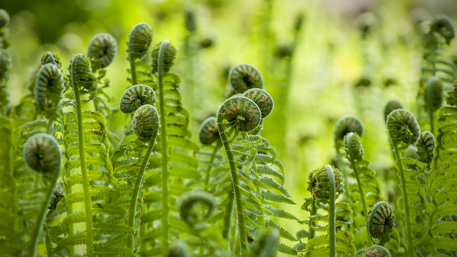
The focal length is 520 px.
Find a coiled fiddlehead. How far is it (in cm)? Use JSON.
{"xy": [237, 124], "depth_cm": 41.9}
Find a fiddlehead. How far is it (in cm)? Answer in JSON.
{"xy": [138, 46], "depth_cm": 50.1}
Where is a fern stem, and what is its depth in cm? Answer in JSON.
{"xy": [163, 152], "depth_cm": 47.9}
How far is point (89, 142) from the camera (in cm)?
45.7
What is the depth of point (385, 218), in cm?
43.7
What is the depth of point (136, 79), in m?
0.52
